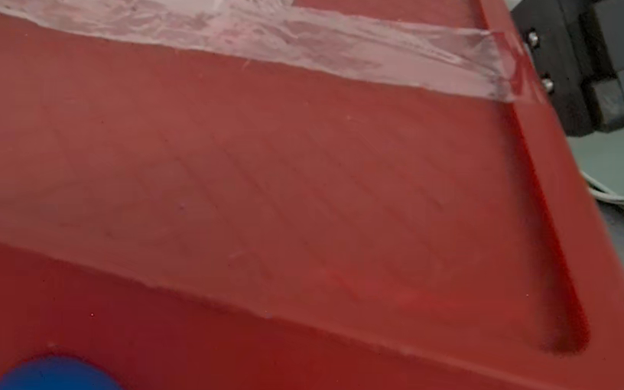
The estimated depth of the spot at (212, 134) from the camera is 113 mm.
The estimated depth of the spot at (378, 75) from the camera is 141 mm.
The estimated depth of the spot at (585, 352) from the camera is 80 mm.
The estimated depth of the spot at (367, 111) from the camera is 129 mm.
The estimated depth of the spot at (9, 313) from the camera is 85 mm.
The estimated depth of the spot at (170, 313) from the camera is 77 mm.
